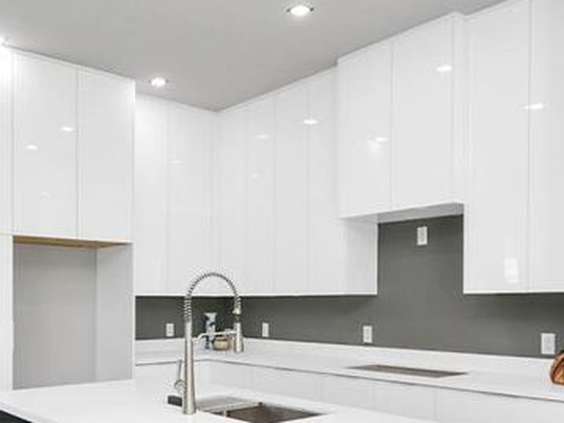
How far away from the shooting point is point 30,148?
4.27 metres

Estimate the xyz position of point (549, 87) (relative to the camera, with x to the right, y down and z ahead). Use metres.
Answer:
(1.32, -0.59, 3.46)

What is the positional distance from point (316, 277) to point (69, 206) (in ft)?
5.69

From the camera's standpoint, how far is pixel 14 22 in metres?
3.89

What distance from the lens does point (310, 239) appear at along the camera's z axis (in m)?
4.76

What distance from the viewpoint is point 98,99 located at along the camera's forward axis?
466 centimetres

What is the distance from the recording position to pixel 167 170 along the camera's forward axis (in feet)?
17.4

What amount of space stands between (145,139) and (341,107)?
1.63 m

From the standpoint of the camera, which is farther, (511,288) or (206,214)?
(206,214)

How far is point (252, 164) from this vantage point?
17.4 ft

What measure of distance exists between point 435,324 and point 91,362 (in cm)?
256

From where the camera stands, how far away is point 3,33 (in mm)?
4030

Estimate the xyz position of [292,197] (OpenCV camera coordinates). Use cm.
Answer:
(8, -8, 492)

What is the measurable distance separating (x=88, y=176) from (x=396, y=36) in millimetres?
2170

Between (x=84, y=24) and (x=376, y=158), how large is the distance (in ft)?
6.12

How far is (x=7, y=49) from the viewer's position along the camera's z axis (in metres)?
4.23

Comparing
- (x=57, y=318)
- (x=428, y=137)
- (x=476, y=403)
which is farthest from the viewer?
(x=57, y=318)

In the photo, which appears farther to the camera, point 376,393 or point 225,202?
point 225,202

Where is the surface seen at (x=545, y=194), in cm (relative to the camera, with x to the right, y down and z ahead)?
(132, -7, 341)

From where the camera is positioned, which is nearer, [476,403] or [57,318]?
[476,403]

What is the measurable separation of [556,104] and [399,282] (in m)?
1.66

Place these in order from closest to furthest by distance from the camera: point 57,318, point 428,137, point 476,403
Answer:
point 476,403
point 428,137
point 57,318

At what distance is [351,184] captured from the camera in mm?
4341
